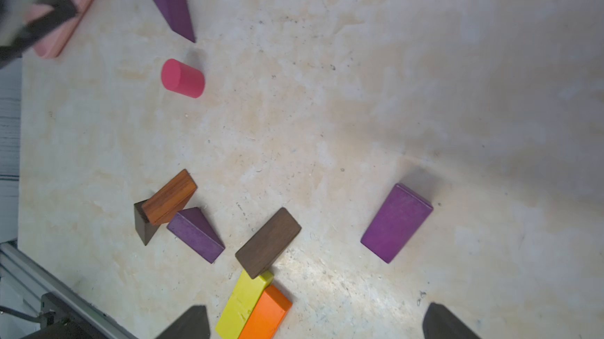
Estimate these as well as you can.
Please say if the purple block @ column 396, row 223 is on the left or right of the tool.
right

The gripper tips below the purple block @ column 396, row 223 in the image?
yes

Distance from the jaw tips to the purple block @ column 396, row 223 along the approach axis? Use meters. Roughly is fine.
0.08 meters

